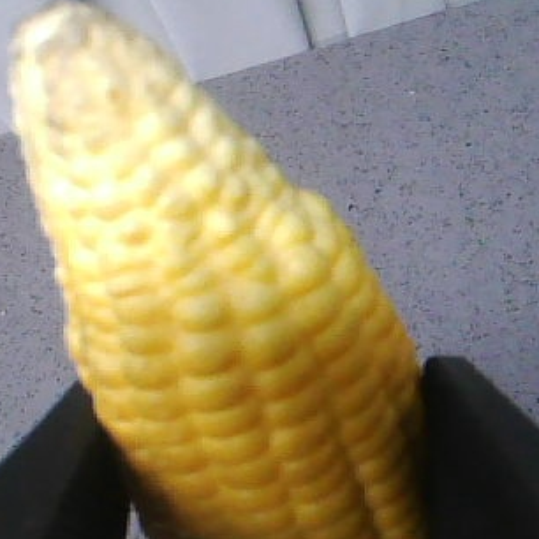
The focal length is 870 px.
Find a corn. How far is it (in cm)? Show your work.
Position in the image: (240, 344)
Edge pixels: (94, 399), (378, 280)
Span in pixels = √((378 - 94)² + (399 - 280)²) = 308 px
True span ≈ 3.6 cm
Depth = focal length · true span / span in pixels = 870 · 3.6 / 308 = 10.2 cm
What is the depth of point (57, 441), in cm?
9.8
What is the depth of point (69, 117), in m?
0.087
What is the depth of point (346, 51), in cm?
59.9
